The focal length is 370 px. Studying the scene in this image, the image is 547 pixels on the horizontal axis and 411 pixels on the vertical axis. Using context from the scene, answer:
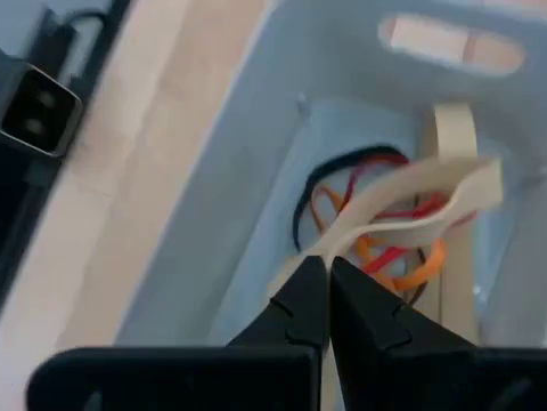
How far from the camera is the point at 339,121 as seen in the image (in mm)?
209

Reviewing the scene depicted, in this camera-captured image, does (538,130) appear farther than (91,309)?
No

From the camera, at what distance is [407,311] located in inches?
2.78

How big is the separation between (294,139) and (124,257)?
12.2 cm

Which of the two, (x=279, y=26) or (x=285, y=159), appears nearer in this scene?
(x=279, y=26)

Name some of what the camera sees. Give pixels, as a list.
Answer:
- tan rubber band (421, 187)

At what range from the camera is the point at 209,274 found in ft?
0.582

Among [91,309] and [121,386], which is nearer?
[121,386]

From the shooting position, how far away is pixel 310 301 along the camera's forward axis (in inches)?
2.97

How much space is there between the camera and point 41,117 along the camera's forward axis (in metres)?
0.222

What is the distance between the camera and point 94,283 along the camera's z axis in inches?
8.82

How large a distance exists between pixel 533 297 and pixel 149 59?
256 mm

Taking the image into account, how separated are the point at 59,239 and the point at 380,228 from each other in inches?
7.82

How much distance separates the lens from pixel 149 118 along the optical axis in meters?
0.244

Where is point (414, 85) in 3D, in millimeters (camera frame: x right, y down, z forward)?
(68, -58, 176)

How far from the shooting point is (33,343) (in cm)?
22.3

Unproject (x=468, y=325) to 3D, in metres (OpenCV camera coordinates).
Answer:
(0.089, 0.055, 0.165)

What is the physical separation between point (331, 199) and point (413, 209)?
4.3cm
